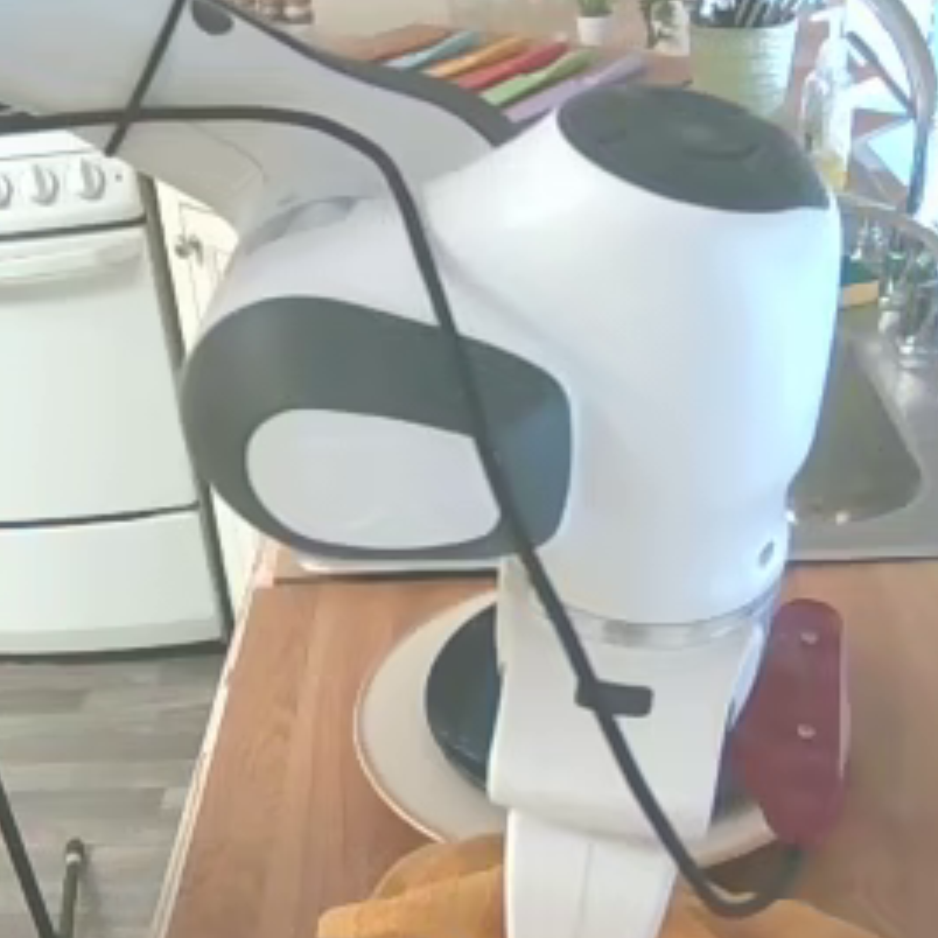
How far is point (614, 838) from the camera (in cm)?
39.9
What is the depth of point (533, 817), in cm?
40.5
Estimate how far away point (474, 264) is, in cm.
34.7
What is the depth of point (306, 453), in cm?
36.3
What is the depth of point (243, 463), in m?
0.373
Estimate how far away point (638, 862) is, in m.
0.396
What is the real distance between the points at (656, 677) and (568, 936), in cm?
8.3
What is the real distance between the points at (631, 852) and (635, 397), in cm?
13.6
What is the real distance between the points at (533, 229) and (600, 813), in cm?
16.4
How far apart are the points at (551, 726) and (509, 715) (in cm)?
1.3
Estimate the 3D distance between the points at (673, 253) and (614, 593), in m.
0.107
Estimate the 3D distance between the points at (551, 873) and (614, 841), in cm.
2.1
